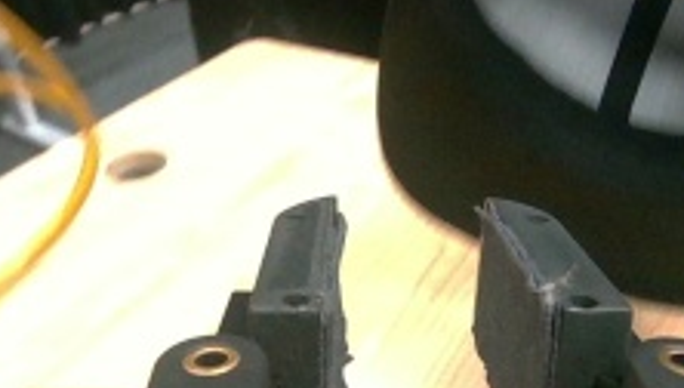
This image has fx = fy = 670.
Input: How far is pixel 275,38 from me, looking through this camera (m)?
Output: Pixel 275,38 sits about 1.636 metres away.
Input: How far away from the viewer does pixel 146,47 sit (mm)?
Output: Estimated at 2384 millimetres.
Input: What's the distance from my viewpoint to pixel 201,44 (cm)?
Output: Maybe 169.4 centimetres.
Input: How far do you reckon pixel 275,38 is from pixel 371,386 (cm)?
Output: 138.8 centimetres or so.
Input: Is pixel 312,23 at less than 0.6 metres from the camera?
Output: Nope
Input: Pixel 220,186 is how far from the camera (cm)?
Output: The camera is 50.9 centimetres from pixel 220,186.
